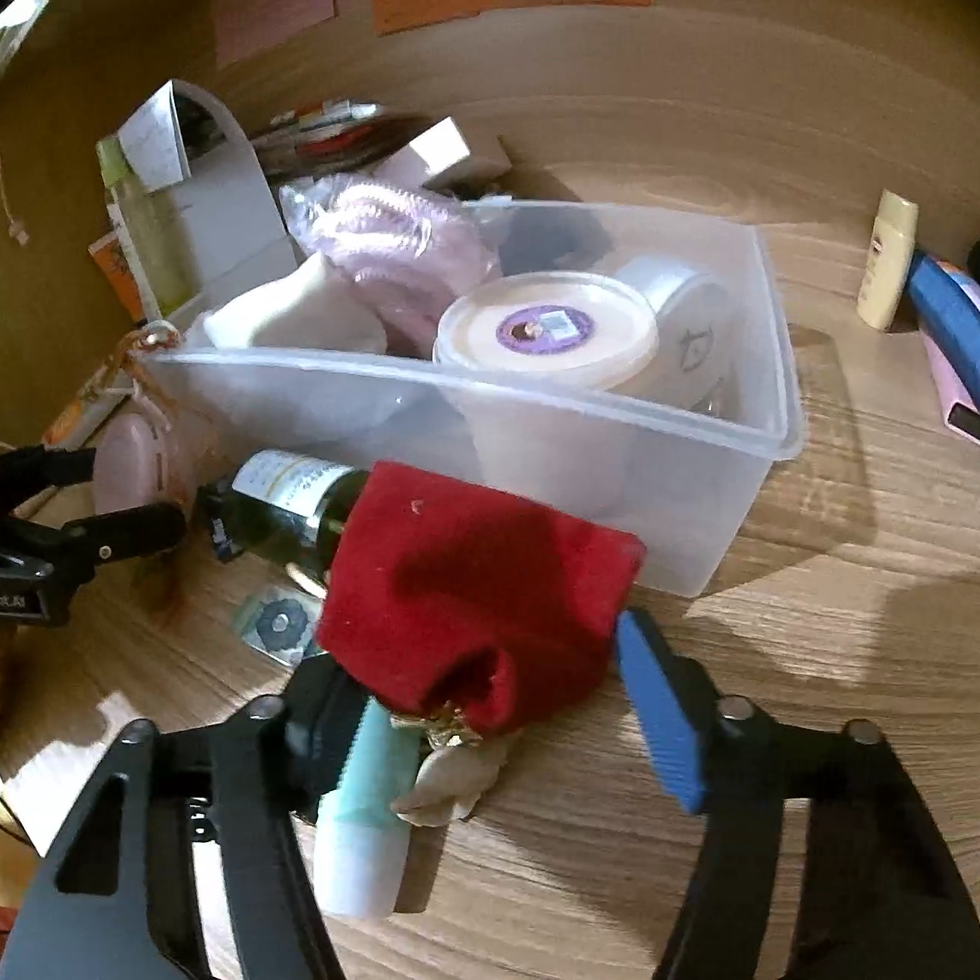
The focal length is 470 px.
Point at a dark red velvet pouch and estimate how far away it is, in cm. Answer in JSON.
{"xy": [481, 600], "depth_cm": 10.4}
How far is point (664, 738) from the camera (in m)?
0.075
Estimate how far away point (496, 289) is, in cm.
14.4
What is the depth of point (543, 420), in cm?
10.4
